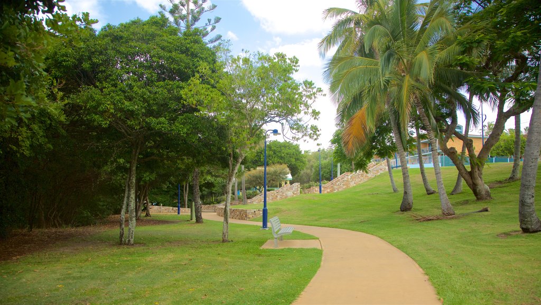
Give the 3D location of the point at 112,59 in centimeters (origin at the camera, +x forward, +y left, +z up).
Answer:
(1127, 494, 290)

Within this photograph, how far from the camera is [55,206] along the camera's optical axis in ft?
66.2

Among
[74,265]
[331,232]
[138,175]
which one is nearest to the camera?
[74,265]

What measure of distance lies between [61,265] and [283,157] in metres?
50.5

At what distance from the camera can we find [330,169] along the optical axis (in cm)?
6619

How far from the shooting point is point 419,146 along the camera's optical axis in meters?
21.9

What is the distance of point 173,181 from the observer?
2673 cm

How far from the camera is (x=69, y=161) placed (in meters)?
16.0

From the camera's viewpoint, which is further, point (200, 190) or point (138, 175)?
point (200, 190)

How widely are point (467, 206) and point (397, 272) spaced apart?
12221 mm

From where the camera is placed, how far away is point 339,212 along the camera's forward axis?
2358cm

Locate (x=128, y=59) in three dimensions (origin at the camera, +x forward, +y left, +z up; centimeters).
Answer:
(1169, 462, 301)

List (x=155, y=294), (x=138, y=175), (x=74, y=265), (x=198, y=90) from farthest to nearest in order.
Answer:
(x=138, y=175), (x=198, y=90), (x=74, y=265), (x=155, y=294)

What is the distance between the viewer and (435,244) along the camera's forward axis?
9961 mm

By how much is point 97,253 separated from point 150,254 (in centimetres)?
171

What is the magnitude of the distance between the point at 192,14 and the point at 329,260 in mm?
23220

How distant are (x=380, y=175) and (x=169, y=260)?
4009 cm

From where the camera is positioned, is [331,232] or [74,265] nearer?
[74,265]

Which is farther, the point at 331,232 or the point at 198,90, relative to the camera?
the point at 331,232

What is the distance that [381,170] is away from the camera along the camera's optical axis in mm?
48062

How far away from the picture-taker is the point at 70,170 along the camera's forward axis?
56.4 feet

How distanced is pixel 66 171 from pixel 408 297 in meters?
16.7

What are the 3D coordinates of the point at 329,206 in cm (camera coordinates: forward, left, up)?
(2725, -450, -406)
